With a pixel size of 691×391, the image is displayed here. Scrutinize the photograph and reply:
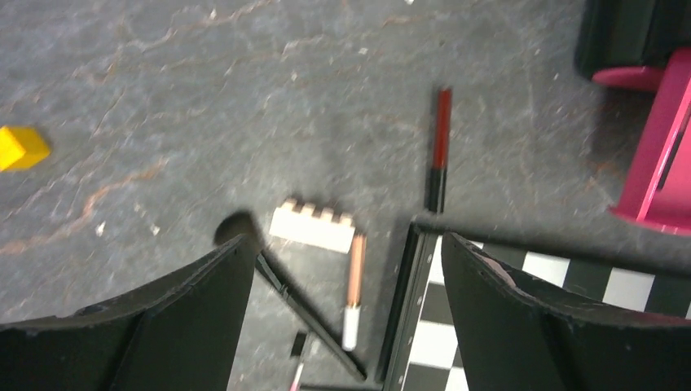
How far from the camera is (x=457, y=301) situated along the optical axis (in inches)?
4.83

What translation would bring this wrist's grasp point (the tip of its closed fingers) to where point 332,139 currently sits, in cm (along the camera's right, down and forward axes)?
(-1.4, -6.6, 14.6)

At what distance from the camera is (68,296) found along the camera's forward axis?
31.4 centimetres

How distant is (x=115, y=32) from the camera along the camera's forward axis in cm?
28.0

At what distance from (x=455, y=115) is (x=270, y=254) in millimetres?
199

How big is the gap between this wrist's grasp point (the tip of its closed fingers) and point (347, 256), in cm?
16.5

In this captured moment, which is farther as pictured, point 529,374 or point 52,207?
point 52,207

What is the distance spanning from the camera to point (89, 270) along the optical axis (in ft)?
1.017

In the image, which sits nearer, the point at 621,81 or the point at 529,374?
the point at 529,374

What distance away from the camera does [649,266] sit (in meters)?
0.299

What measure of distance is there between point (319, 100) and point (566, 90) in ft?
0.676

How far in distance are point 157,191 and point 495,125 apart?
0.292 m

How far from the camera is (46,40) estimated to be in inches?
11.05

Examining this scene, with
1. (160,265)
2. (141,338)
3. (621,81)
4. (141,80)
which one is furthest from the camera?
(160,265)

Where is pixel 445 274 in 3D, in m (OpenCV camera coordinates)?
(0.037, 0.031, 0.139)

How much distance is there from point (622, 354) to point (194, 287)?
8.8 cm

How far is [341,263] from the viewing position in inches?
12.26

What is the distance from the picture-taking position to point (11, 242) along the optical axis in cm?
30.5

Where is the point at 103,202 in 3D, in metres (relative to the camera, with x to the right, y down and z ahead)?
(-0.214, 0.005, 0.301)

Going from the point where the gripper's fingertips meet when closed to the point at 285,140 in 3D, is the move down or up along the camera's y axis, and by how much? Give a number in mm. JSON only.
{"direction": "up", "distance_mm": 66}

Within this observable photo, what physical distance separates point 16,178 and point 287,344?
0.273 m

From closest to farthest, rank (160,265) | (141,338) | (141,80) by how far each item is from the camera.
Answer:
(141,338)
(141,80)
(160,265)

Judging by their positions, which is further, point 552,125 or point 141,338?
point 552,125

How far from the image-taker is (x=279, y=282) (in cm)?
30.3

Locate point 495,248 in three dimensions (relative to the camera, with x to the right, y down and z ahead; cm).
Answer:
(11.3, 4.1, 27.4)

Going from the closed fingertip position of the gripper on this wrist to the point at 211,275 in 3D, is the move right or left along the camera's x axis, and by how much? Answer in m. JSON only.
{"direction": "left", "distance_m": 0.038}

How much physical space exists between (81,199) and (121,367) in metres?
0.308
